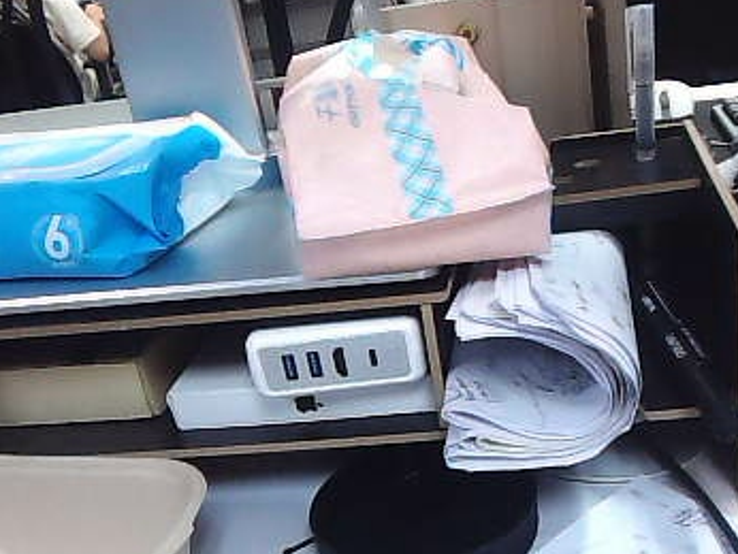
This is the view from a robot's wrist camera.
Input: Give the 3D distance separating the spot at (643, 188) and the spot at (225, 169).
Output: approx. 208 mm
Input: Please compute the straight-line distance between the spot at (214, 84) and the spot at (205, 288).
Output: approx. 175 mm
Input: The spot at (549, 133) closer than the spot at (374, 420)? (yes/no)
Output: no
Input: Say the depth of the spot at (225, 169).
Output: approx. 500 mm
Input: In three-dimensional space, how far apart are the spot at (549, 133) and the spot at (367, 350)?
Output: approx. 240 mm
